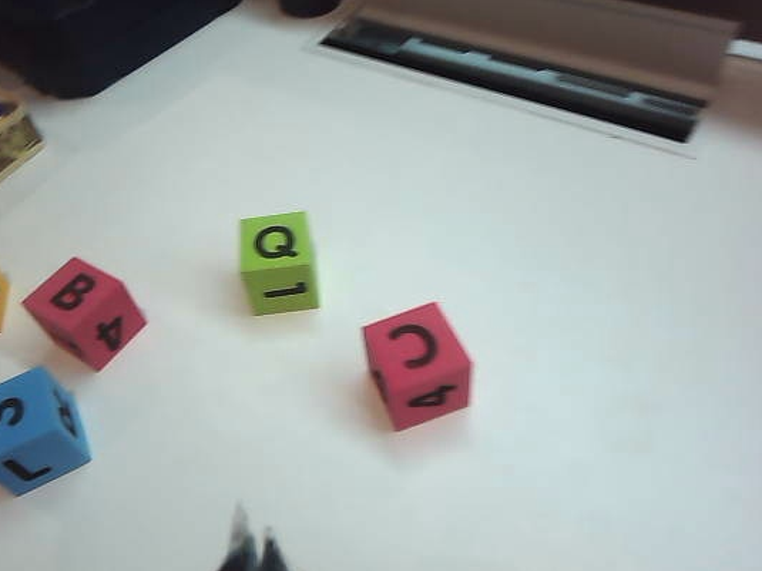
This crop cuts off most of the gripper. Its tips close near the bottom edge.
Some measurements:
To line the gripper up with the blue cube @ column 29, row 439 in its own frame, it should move 16.3 cm left and 18.4 cm down.
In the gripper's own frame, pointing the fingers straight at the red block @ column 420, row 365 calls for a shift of 6.4 cm right and 14.6 cm down.
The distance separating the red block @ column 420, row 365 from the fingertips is 28.8 cm.
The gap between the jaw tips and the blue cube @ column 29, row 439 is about 32.7 cm.
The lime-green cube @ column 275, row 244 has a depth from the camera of 45.2 cm.
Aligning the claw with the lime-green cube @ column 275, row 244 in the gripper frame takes 2.7 cm left and 12.0 cm down.
